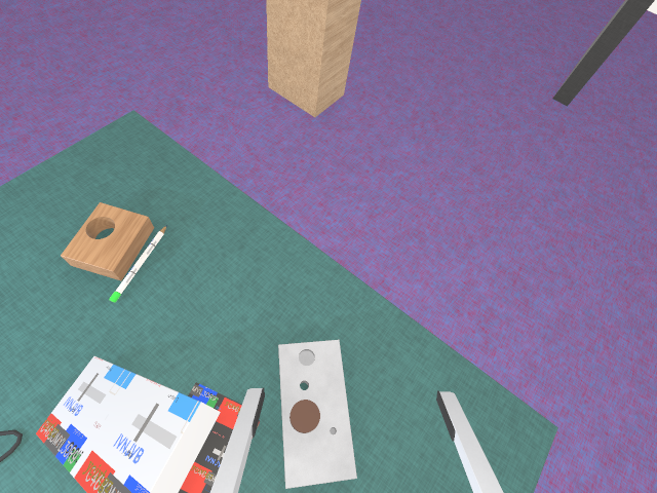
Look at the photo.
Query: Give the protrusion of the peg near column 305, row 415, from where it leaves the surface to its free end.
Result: 1.2 cm
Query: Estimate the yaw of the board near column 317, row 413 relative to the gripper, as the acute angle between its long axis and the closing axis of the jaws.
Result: 82 deg
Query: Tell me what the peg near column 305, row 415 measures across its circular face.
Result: 3.8 cm
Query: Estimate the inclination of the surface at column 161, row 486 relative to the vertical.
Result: 43 deg
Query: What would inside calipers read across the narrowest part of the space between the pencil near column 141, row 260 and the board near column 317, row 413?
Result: 23.9 cm
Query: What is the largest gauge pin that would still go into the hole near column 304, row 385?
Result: 1.2 cm
